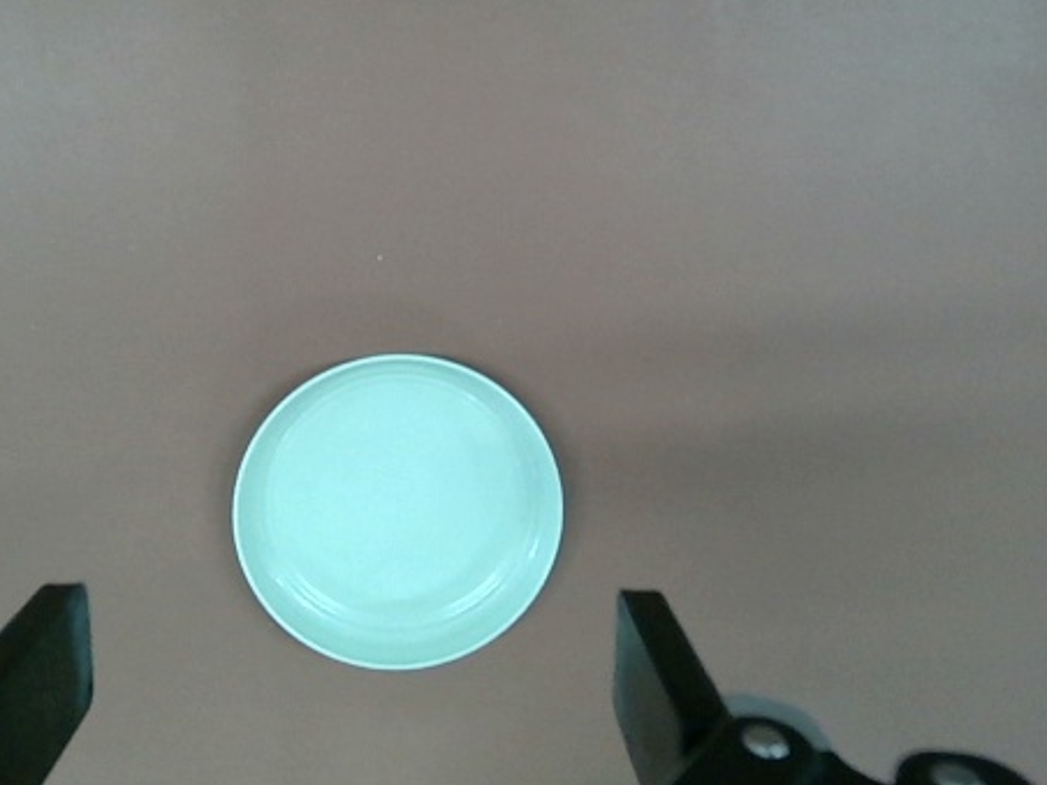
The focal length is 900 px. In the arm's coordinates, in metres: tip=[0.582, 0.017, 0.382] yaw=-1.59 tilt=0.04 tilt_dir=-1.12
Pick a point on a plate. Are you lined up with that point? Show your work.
Plate: at (397, 489)
Spot straight below the gripper: (375, 320)
Gap right in the picture ≈ 0.011 m
Gap up in the picture ≈ -0.107 m
Picture right, in the arm's axes = (cos(yaw), sin(yaw)) = (cos(-1.59), sin(-1.59)) = (-0.019, -1.000)
Picture up, in the arm's axes = (-sin(yaw), cos(yaw)) = (1.000, -0.019)
Move = gap right × picture right + gap up × picture up = 0.011 × (-0.019, -1.000) + (-0.107) × (1.000, -0.019) = (-0.107, -0.009) m
Target = tip + move = (0.582, 0.017) + (-0.107, -0.009) = (0.475, 0.008) m
Length of the move = √((-0.107)² + (-0.009)²) = 0.107 m
Lined up (within 0.02 m)? 0.107 ≥ 0.02, so no
